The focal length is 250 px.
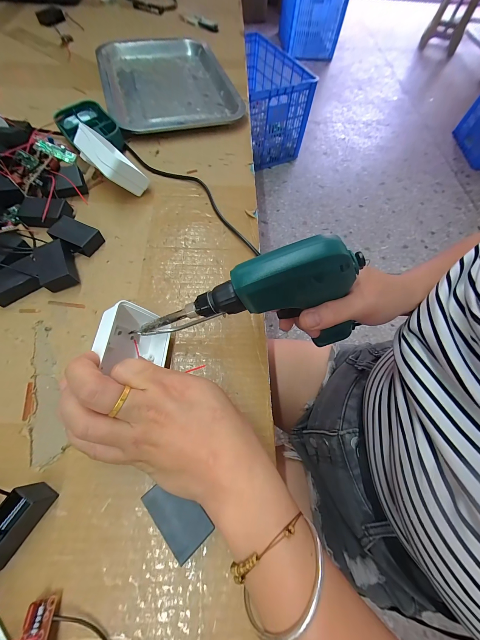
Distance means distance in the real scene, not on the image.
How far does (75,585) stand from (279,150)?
199.5 cm

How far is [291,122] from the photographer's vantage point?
157.9cm

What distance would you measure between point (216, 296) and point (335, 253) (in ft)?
0.291

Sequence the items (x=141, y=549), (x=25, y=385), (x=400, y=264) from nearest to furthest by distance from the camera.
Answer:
(x=141, y=549) < (x=25, y=385) < (x=400, y=264)

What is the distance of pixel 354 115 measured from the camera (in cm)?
210.8

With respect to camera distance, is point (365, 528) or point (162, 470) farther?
point (365, 528)

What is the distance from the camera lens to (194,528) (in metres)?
0.166

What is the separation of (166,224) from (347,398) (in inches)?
13.20

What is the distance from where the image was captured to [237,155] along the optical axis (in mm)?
376

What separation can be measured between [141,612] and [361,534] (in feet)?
0.824

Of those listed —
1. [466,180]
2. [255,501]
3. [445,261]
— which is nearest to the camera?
[255,501]

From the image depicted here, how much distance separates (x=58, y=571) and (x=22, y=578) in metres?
0.022

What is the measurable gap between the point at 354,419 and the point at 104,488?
0.955 ft

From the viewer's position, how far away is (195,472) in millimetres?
156

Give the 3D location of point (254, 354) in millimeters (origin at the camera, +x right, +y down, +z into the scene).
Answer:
(14, 33, 242)

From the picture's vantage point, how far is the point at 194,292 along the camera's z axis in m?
0.266

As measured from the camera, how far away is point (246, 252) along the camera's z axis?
0.294 m

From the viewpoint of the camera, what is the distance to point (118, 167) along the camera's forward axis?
0.923 ft

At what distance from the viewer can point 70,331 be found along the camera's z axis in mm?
241

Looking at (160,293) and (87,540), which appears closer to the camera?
(87,540)

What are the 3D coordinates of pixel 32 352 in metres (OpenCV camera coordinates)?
(-0.191, 0.030, 0.231)

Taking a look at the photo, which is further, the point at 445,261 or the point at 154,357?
the point at 445,261

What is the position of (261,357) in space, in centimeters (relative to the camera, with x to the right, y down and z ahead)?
(2.1, 3.6, 24.0)
